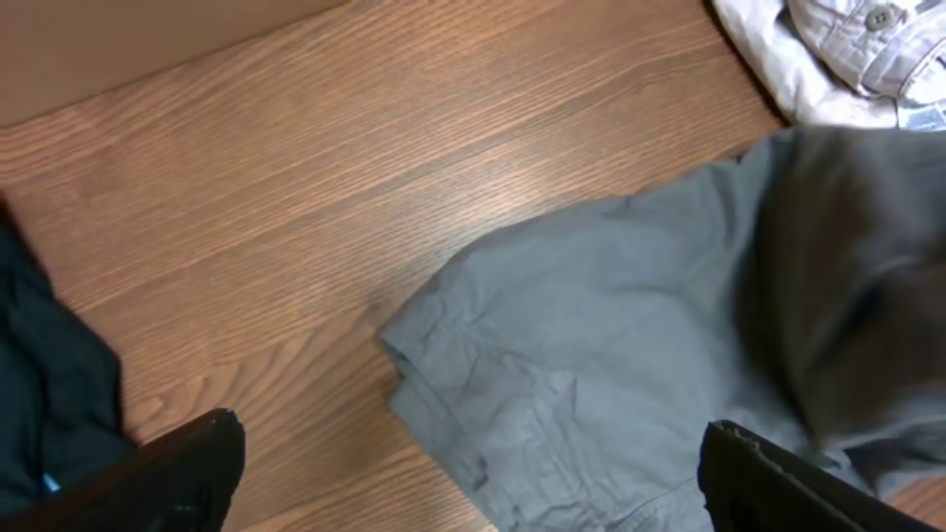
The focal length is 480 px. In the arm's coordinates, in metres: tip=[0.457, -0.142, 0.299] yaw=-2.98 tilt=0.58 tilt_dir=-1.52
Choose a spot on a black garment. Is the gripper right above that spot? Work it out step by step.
Black garment: pixel (64, 441)
Where the gripper would land: (445, 353)
Gap right in the image ~ -0.270 m
Gap up in the image ~ -0.063 m
Image right, in the arm's axes = (cos(yaw), sin(yaw)) = (cos(-2.98), sin(-2.98)) = (-0.987, -0.161)
Image up, in the arm's axes = (-sin(yaw), cos(yaw)) = (0.161, -0.987)
Move = gap right * image right + gap up * image up = -0.270 * (-0.987, -0.161) + (-0.063) * (0.161, -0.987) = (0.256, 0.106) m
New position = tip + move = (0.457, -0.142) + (0.256, 0.106) = (0.713, -0.036) m
Distance to move = sqrt(0.256**2 + 0.106**2) = 0.277 m
Lined up (within 0.02 m)? 0.277 >= 0.02, so no
